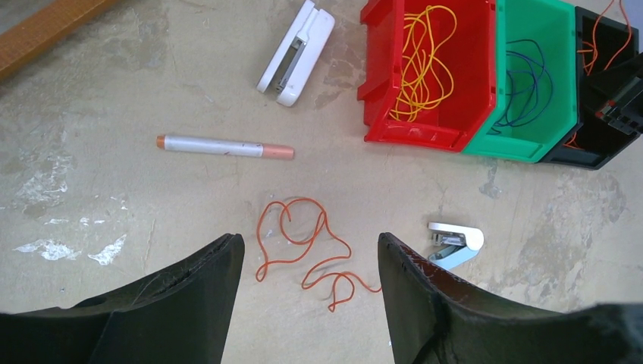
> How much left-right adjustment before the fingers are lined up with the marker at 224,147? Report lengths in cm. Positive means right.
-8.5
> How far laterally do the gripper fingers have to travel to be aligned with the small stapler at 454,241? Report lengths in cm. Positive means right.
15.6
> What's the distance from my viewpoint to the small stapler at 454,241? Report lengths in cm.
37.5
